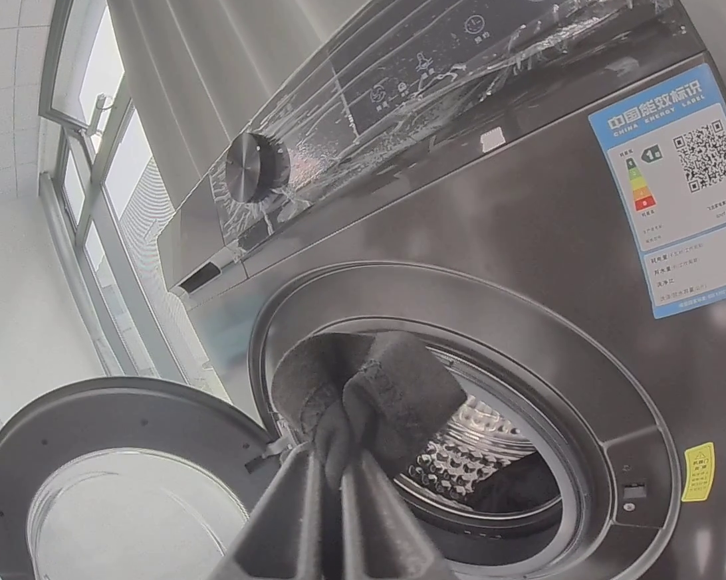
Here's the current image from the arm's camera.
> What depth does the camera see the surface at (76, 281) at in meters? Format: JSON
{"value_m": 2.805}
> If you stretched a string from the surface at (506, 270) straight to the surface at (305, 303), how long would it be in meters? Format: JSON
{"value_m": 0.184}
> Work out how far the surface at (181, 217) is from the camera's viewpoint. I need it in meters. Format: JSON
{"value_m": 0.389}
> Guess how far the surface at (93, 413) is from the lens. I need it in meters. Format: JSON
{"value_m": 0.322}
> Looking at this photo, what's the depth of the surface at (305, 303) in meters? Format: JSON
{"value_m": 0.315}
> What's the depth to the surface at (48, 179) in meters? Format: JSON
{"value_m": 2.707}
> What is the distance between the camera and the surface at (506, 270) in meters? Format: JSON
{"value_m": 0.193}
> How far is the surface at (64, 202) from me, looking through this camera in meters? Format: JSON
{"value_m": 2.803}
